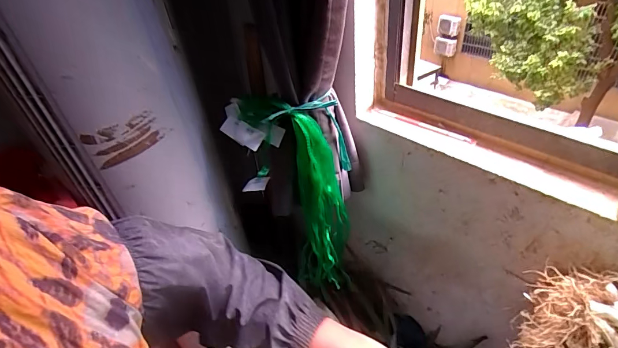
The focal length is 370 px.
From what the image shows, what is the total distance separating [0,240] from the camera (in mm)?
199

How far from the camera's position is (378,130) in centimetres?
77.9

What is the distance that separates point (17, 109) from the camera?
0.63 m

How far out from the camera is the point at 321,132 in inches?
28.97

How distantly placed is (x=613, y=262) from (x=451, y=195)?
26.6cm

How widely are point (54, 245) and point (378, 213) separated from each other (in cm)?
78.4

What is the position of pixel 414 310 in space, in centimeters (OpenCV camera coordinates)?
(30.0, 38.5, 104.4)

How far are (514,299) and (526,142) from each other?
334 mm

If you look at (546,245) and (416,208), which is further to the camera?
(416,208)

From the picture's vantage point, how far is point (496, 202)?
66.4cm

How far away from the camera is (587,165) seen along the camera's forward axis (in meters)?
0.61

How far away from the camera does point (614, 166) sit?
58.7 centimetres

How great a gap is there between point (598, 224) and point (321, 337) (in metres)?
0.48

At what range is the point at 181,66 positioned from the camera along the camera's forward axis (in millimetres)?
730

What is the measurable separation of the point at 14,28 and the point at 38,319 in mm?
517

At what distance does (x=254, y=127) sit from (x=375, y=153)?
268mm

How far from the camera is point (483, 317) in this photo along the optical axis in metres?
0.86

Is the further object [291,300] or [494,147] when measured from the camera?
[494,147]

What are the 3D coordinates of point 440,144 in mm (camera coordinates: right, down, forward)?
(269, -61, 751)

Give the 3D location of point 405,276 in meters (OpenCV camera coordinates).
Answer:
(0.258, 0.272, 0.986)

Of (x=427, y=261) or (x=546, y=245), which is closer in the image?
(x=546, y=245)

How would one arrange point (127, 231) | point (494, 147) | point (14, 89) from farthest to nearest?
point (494, 147), point (14, 89), point (127, 231)

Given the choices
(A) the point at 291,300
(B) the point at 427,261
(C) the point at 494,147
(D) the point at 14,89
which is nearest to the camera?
(A) the point at 291,300
